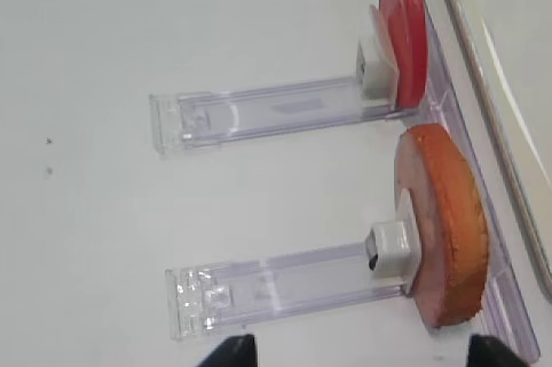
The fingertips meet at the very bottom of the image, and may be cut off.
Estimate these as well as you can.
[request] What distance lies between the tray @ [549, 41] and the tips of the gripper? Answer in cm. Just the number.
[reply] 32.8
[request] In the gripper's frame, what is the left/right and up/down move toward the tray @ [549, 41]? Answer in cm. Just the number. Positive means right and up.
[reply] [13.1, 4.9]
